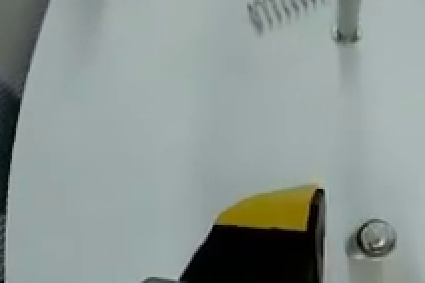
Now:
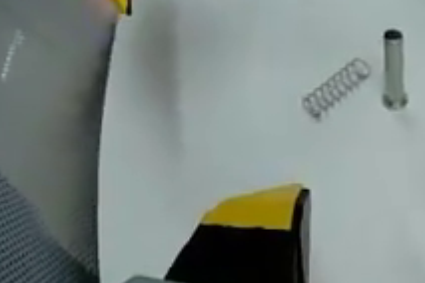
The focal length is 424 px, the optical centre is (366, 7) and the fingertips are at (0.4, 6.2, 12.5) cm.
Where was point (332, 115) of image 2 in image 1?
[276, 31]
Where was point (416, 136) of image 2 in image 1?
[361, 76]
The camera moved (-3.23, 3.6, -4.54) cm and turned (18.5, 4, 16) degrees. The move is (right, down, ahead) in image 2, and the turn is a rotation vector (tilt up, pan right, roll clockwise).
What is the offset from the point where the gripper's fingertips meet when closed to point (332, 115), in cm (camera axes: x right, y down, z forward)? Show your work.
Same point in image 1: (276, 31)
Lens distortion: small
Corrected for the turn = (276, 31) rotated by (-18.5, -4, -16) degrees = (267, 208)
Disparity in y = 208 - 115 = 93 px
Pixels from centre = 208 - 7 = 201 px
Depth = (focal length * move down - pixels from centre * move ahead) / disparity = (424 * 3.6 - 201 * (-4.54)) / 93 = (1526.4 - (-912.54)) / 93 = 2438.94 / 93 = 26.2 cm
Right of the camera ≈ -2.2 cm
Down from the camera ≈ 6.9 cm
Offset = (right, down, depth) - fingertips = (-2.2, 6.9, 26.2) - (0.4, 6.2, 12.5) = (-2.6, 0.7, 13.7) cm
Would closing now pinch that exact spot? no
